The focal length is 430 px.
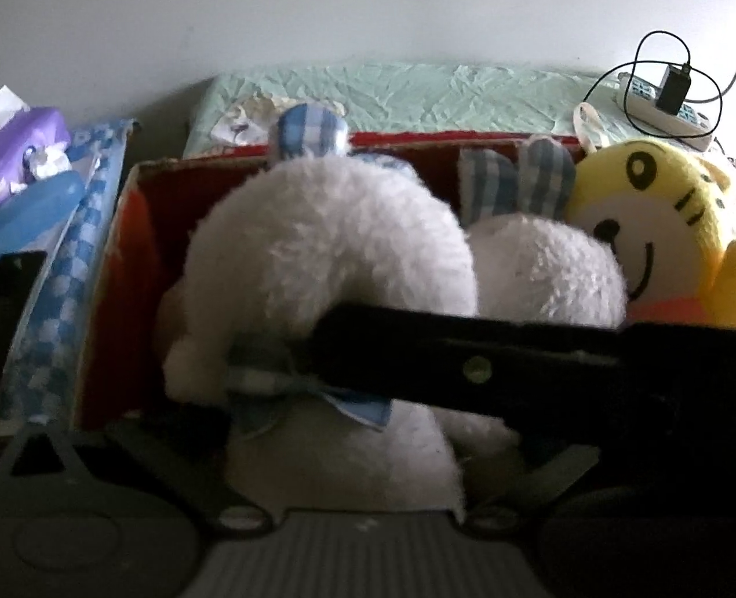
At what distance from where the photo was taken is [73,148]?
421mm

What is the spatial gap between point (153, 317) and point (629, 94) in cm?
64.9

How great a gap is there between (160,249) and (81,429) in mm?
118

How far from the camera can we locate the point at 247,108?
1.460 feet

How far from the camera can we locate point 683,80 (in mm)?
418

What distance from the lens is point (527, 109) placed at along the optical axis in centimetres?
48.3

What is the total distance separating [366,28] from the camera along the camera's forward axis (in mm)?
496

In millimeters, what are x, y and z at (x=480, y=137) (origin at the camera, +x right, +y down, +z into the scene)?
(56, -80, 198)

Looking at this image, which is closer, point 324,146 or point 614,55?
point 324,146

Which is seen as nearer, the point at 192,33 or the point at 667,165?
the point at 667,165

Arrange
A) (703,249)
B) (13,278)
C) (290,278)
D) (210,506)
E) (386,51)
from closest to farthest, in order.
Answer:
(210,506)
(290,278)
(703,249)
(13,278)
(386,51)

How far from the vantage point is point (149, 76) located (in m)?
0.490

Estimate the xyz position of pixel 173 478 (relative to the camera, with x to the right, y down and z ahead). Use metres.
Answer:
(-0.036, 0.033, 0.069)

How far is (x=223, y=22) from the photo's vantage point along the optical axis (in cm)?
45.5

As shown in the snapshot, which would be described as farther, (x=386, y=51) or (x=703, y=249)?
(x=386, y=51)

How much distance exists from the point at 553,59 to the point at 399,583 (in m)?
0.712

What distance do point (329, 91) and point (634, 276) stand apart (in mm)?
428

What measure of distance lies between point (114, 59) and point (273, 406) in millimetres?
598

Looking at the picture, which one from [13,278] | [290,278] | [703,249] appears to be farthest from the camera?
[13,278]

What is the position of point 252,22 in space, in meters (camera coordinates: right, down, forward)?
(-0.152, -0.359, 0.462)

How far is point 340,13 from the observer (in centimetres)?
47.3

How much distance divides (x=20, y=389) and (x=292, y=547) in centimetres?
32.1

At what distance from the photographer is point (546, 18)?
1.623 feet
